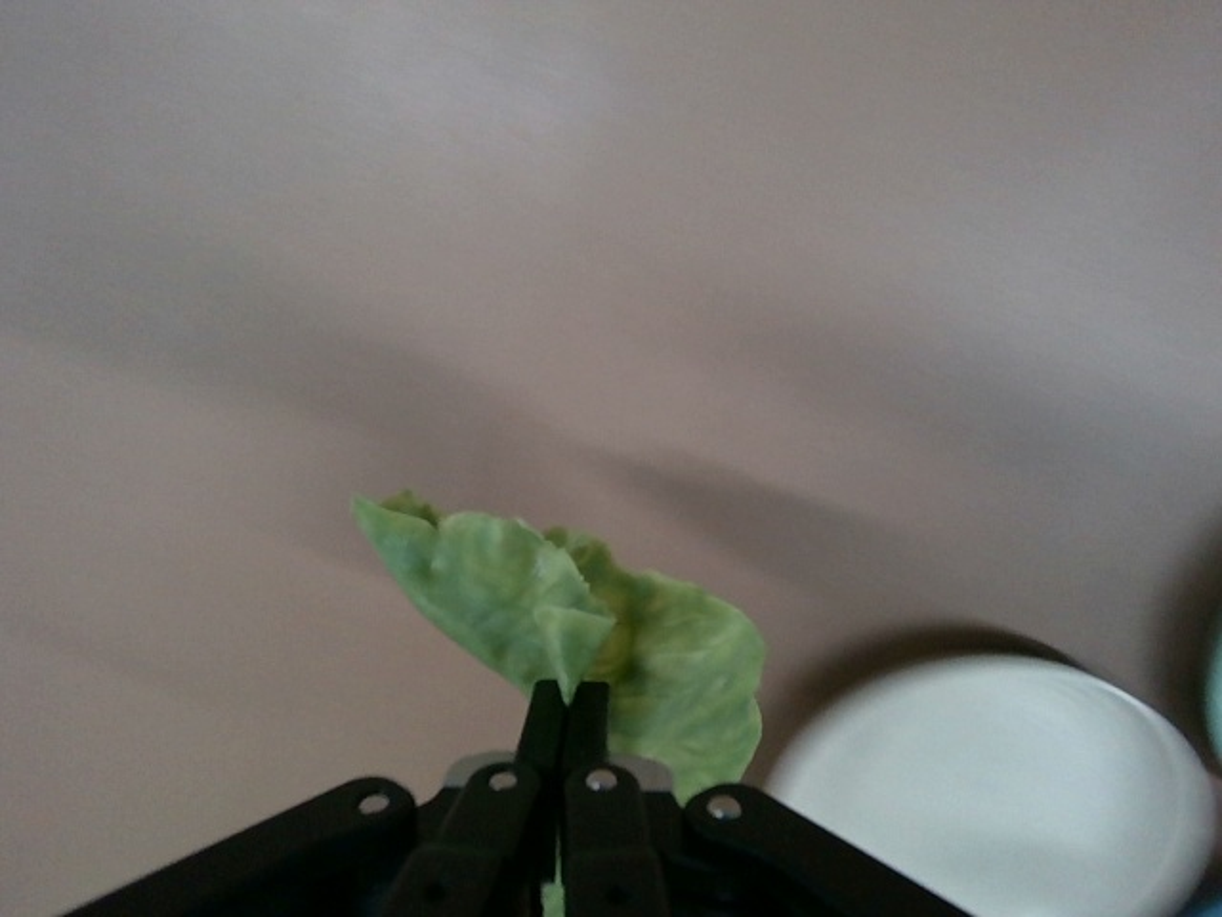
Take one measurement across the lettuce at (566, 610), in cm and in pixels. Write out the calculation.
Actual size: about 3.7 cm
Edge pixels: (516, 684), (608, 551)
Size in the image = sqrt((608 - 516)^2 + (684 - 551)^2) = 162 px
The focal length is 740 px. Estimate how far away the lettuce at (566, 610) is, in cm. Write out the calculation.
Distance = focal length * actual size / size in the image = 740 * 3.7 / 162 = 16.9 cm
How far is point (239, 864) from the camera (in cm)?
9.5
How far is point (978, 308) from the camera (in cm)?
29.3
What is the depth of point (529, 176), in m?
0.29
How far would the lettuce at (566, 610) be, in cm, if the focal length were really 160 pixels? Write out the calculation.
Distance = focal length * actual size / size in the image = 160 * 3.7 / 162 = 3.7 cm
